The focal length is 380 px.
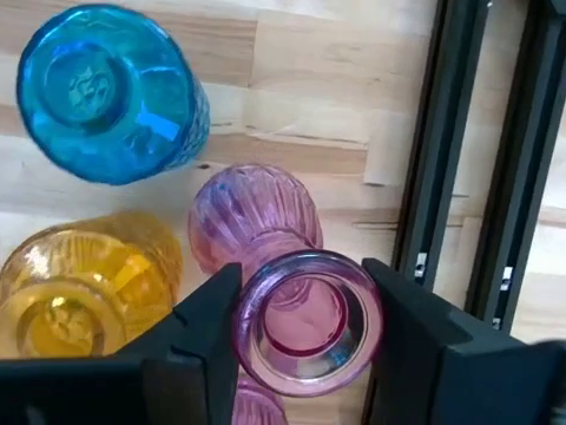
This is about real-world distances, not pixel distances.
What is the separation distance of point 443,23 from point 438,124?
0.190 ft

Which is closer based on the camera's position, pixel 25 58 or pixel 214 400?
pixel 214 400

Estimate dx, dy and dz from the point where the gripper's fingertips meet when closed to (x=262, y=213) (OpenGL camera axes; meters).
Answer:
(-0.013, 0.018, -0.032)

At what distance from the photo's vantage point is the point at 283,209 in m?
0.145

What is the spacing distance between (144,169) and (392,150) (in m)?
0.155

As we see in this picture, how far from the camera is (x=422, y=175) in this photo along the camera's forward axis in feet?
0.728

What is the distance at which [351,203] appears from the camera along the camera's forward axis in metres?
0.239

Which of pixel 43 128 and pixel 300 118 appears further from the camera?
pixel 300 118

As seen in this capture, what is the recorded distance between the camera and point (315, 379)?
86 mm

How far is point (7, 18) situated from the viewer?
198 mm

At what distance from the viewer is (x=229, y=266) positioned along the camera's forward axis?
0.329 feet

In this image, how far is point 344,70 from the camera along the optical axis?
225mm

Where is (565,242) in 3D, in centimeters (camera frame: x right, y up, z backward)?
(18.5, -2.0, -25.9)

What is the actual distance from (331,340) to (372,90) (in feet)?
0.584

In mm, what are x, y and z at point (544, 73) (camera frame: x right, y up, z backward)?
(146, 78, -220)

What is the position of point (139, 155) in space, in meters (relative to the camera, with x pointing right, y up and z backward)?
(-0.050, 0.020, -0.131)

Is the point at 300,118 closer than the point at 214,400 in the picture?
No

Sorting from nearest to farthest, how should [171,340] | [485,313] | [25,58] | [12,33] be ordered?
[171,340], [25,58], [12,33], [485,313]

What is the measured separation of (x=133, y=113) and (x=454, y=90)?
17.8cm

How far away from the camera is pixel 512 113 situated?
234mm

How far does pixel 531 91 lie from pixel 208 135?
0.611 feet

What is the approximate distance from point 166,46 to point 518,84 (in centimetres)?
20.6

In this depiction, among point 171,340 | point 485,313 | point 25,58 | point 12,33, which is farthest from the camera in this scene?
point 485,313

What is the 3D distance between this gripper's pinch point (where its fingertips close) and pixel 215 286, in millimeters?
32

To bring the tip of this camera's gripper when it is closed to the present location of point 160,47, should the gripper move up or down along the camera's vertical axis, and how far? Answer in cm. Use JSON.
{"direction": "up", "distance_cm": 7.5}

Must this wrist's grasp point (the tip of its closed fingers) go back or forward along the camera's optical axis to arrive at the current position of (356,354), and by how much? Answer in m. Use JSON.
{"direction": "back", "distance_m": 0.023}

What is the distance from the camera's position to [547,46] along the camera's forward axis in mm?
217
